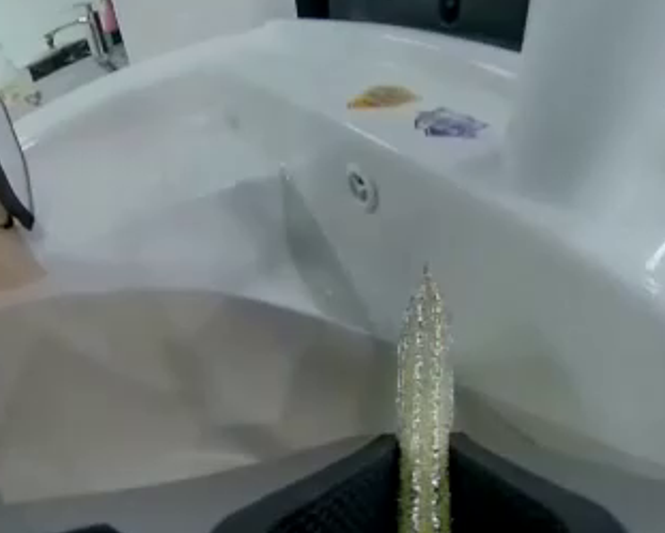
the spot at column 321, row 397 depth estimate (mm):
203
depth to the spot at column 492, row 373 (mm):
132
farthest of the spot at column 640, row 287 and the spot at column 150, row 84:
spot at column 150, row 84
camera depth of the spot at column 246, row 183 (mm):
250
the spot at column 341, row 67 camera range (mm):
240
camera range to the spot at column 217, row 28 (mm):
392
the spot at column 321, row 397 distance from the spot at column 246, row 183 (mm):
164
